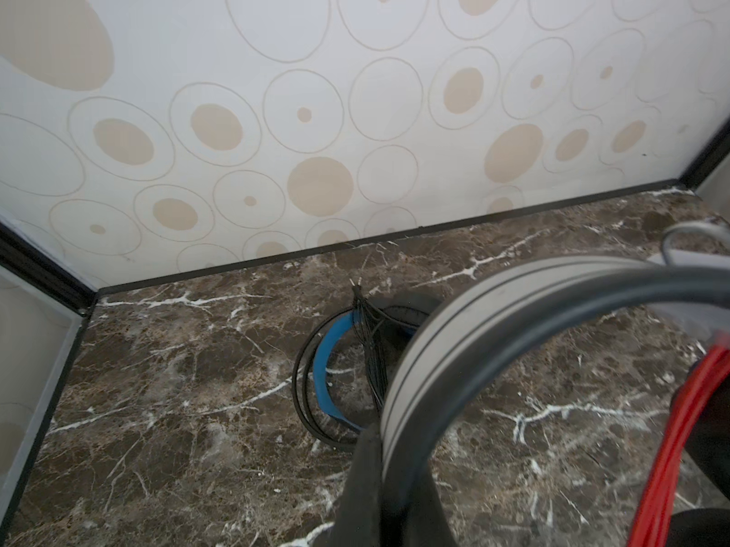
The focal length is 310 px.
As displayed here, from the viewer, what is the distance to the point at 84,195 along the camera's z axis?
0.447 m

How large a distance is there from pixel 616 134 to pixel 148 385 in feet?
2.730

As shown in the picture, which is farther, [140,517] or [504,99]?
[504,99]

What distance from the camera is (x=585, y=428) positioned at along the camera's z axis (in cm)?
35.3

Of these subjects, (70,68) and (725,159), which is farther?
(725,159)

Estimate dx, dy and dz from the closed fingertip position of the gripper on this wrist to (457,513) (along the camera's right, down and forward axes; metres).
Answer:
(0.094, 0.191, 0.229)

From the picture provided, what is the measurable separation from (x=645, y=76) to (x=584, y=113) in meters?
0.090

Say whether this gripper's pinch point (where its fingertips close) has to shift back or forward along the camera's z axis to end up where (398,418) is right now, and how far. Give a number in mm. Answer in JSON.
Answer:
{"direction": "back", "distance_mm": 19}

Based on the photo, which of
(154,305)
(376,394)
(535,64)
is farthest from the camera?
(154,305)

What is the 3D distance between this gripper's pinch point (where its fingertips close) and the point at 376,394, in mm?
256

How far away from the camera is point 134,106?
378mm

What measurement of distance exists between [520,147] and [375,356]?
41.3 cm

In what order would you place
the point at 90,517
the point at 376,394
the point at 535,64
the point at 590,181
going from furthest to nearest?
the point at 590,181 > the point at 535,64 > the point at 90,517 > the point at 376,394

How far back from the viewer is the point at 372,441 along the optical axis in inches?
3.37

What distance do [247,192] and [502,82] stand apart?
0.403 meters

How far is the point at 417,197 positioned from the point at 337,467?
0.408 meters

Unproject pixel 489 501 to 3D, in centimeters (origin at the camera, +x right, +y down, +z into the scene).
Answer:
(13.7, 23.3, 32.5)

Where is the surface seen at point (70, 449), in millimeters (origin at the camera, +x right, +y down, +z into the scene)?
(-359, 202, 405)

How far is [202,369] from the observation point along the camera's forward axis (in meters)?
0.448

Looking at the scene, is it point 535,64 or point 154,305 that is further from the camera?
point 154,305

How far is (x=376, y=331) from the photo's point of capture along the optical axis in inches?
15.33

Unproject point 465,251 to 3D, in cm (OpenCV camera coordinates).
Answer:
(17.7, -3.5, 52.3)

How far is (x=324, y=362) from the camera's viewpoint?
39.4cm

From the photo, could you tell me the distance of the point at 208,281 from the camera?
1.758 ft

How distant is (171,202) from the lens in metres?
0.476

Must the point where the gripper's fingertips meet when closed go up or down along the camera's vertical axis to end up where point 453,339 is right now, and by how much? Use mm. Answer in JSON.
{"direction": "up", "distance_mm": 36}

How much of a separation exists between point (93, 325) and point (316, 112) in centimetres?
45.7
